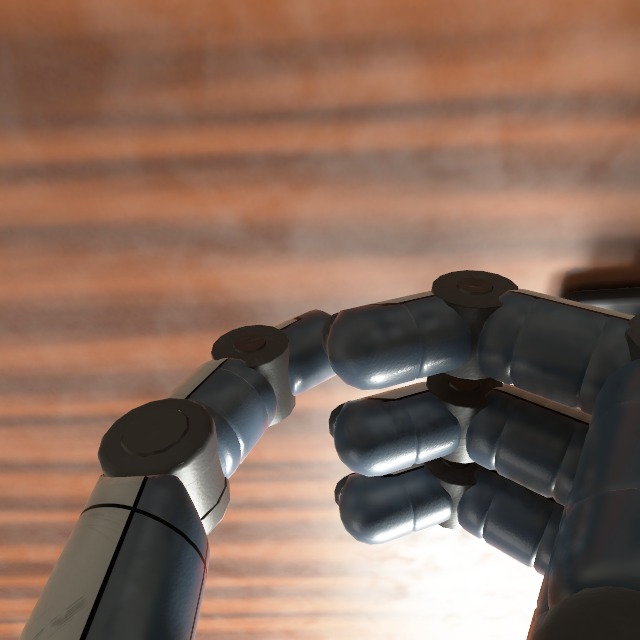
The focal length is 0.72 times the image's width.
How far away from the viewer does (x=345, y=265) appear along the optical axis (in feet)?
1.037

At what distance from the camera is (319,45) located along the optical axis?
25.2cm

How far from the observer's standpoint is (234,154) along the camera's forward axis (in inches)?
11.03

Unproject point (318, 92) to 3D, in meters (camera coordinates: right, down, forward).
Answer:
(-0.001, -0.128, 0.263)

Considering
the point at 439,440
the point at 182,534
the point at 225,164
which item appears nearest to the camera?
the point at 182,534

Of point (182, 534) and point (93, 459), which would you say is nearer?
point (182, 534)

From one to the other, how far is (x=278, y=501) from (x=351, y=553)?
0.106 meters

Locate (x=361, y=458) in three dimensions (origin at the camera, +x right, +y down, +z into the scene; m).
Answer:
(0.008, 0.028, 0.093)

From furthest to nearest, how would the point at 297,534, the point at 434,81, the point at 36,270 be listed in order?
the point at 297,534
the point at 36,270
the point at 434,81

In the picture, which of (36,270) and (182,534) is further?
(36,270)

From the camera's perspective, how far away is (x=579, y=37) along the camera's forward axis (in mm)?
250

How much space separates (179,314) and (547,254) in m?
0.256

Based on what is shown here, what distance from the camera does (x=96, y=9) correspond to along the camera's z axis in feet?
0.801

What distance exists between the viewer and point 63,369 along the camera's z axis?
36.1cm

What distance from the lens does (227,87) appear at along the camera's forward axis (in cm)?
26.2

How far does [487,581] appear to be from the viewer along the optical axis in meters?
0.499

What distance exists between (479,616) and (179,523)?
1.924 ft

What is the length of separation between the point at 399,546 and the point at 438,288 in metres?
0.449

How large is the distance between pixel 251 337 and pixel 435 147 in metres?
0.210

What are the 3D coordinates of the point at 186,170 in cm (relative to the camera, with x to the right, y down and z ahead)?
(-8.1, -9.1, 28.5)

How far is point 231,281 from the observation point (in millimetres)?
322

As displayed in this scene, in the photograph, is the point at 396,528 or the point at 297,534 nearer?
the point at 396,528

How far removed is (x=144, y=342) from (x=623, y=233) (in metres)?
0.338
